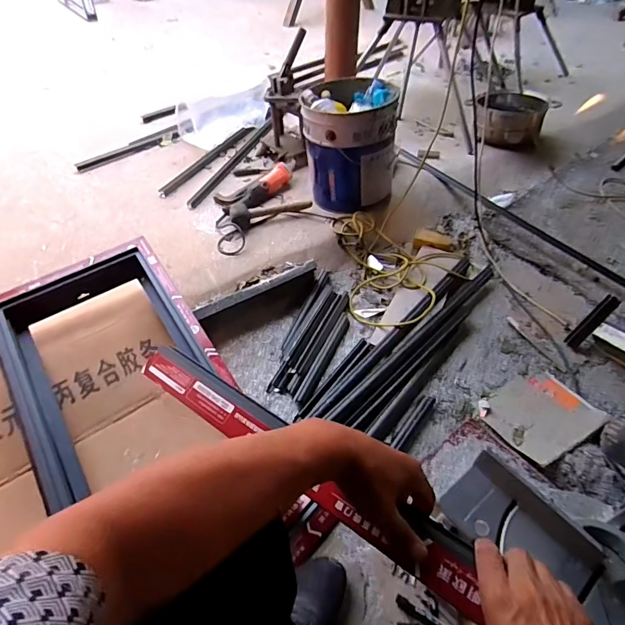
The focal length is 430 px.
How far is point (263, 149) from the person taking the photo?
5.620ft

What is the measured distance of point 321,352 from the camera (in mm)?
1068

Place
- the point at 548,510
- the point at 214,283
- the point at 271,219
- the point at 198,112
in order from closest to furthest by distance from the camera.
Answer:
the point at 548,510, the point at 214,283, the point at 271,219, the point at 198,112

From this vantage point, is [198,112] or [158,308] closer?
[158,308]

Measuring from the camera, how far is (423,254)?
1.309m

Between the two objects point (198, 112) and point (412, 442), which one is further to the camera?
point (198, 112)

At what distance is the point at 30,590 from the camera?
0.223m

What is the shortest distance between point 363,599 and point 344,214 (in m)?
1.013

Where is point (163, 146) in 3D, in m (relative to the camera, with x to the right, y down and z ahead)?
(-0.616, -0.685, 1.759)

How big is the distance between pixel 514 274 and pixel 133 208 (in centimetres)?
126.6

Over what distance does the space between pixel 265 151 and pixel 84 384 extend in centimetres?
114.2

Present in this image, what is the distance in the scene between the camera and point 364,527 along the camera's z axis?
0.448 meters

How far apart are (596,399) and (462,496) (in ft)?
1.680

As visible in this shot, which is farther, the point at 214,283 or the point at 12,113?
the point at 12,113

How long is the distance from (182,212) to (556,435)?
1.250 metres

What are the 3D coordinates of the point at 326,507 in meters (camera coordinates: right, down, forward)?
(0.015, 0.214, 0.470)

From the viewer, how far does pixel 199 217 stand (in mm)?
1413

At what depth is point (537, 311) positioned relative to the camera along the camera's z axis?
1.211 meters

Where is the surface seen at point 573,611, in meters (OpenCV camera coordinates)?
(0.215, 0.246, 0.351)

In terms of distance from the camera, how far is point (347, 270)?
4.136 feet

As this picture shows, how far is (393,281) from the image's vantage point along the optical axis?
4.074 feet

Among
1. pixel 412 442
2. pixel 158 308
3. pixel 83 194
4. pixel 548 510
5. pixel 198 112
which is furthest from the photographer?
pixel 198 112

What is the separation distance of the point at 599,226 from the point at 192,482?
1.577 metres
